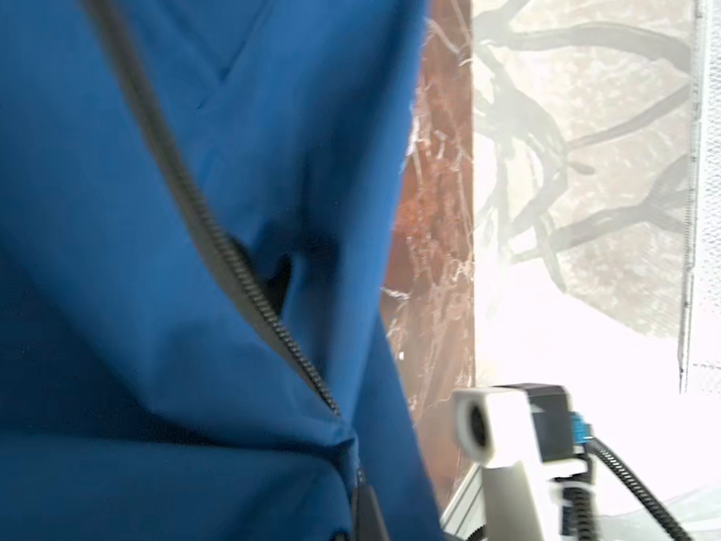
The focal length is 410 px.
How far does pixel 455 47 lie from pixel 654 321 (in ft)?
1.203

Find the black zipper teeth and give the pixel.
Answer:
[210, 241]

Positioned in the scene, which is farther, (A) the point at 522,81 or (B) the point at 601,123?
(A) the point at 522,81

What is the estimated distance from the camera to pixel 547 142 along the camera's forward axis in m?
0.516

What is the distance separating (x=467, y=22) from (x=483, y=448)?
0.435 meters

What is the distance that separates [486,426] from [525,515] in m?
0.037

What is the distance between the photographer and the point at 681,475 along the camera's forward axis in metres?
0.479

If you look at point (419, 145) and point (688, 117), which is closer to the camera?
point (419, 145)

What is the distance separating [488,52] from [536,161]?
150 millimetres

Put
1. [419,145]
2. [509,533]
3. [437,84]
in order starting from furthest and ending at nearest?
[437,84] → [419,145] → [509,533]

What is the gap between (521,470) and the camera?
0.177m

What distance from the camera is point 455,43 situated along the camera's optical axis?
43.0cm

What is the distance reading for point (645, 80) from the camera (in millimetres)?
459

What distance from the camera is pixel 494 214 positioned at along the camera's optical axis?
0.560 metres

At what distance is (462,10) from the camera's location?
44.9 centimetres

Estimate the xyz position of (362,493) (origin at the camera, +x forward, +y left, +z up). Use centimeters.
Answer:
(8.7, 0.0, -4.5)

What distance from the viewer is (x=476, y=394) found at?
19.4 centimetres

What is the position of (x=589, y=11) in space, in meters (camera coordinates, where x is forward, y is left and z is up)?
(0.479, -0.263, 0.278)
